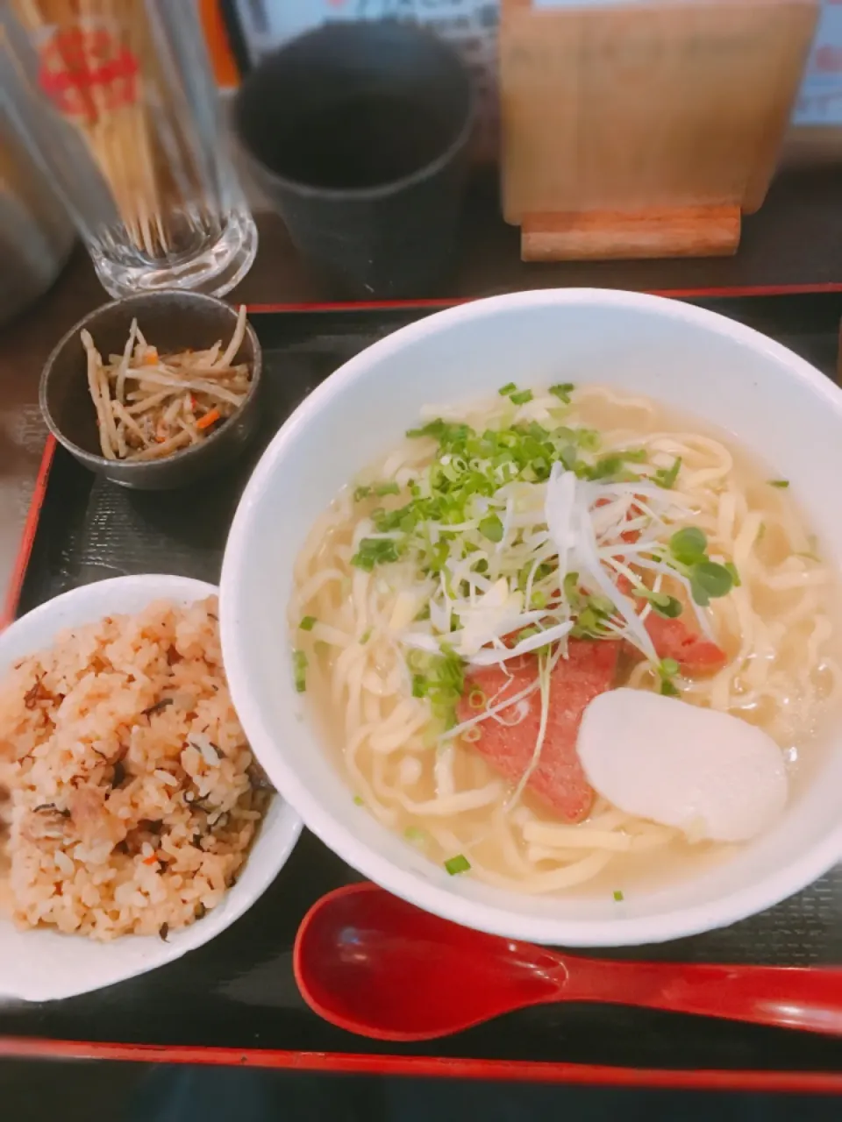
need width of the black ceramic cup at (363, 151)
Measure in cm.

approx. 7.8 cm

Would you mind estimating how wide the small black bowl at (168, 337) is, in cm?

approx. 7.9 cm

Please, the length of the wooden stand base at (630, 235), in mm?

approx. 80 mm

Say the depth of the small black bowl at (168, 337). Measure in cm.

approx. 46.9 cm

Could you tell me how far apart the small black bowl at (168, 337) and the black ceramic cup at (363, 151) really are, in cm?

approx. 9.9 cm

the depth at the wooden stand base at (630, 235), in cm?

approx. 47.8 cm

